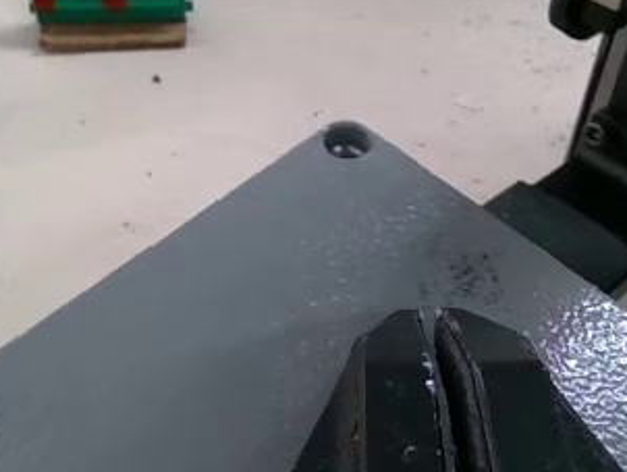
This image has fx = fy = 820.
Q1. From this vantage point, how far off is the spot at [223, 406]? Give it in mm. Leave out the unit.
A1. 101

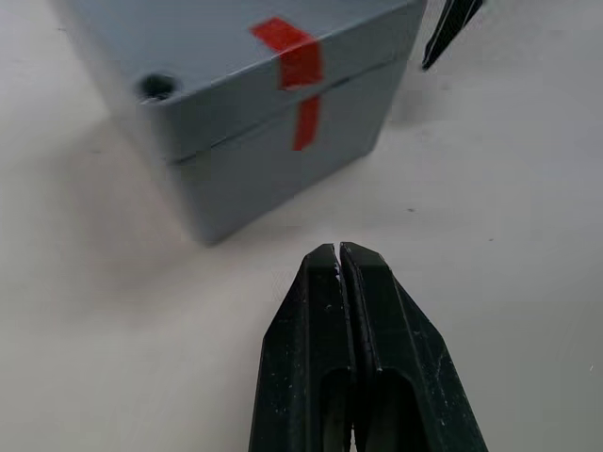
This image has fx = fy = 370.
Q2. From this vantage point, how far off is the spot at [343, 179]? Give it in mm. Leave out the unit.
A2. 131

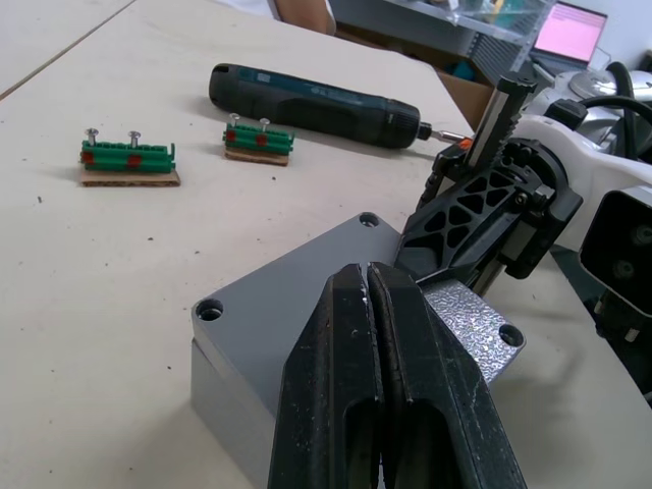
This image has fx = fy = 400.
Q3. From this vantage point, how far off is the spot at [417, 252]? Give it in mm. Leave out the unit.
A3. 136

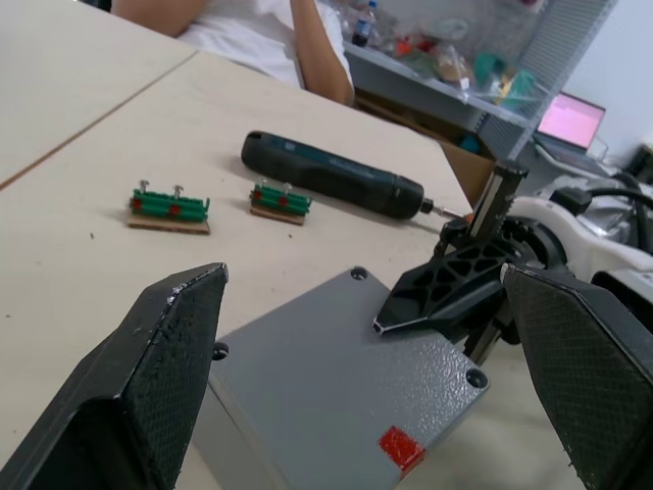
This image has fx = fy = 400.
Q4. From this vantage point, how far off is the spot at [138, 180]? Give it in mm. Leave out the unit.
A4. 287

